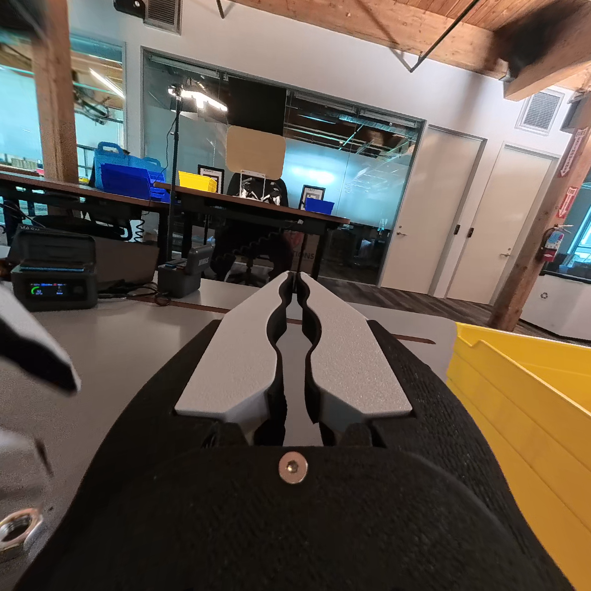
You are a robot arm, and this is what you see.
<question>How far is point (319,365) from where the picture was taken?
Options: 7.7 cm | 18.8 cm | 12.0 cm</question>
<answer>7.7 cm</answer>
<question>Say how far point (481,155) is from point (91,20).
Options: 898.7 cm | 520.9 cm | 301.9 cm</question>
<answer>520.9 cm</answer>
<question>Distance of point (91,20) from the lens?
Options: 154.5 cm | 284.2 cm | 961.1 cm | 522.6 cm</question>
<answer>284.2 cm</answer>
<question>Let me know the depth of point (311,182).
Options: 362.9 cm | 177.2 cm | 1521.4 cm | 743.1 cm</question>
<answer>362.9 cm</answer>
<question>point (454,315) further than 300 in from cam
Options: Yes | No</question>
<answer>No</answer>
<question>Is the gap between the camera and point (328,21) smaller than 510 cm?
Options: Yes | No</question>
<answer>Yes</answer>
